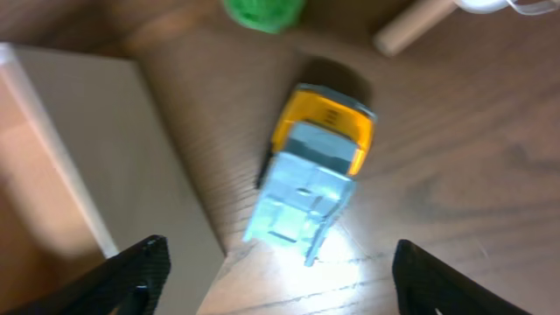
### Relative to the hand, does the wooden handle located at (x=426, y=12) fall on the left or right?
right

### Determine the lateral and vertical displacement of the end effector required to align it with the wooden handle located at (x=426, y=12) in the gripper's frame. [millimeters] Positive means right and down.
[94, -80]

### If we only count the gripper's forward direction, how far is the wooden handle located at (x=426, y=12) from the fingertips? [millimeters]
129

